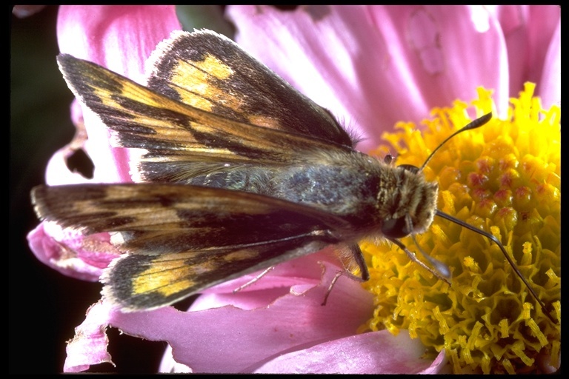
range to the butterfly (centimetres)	3.8
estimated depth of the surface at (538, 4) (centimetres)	4.8
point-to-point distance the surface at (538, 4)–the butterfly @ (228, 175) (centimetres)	2.0
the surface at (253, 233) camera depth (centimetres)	3.6
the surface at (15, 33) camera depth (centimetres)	4.6
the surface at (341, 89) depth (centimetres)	4.9
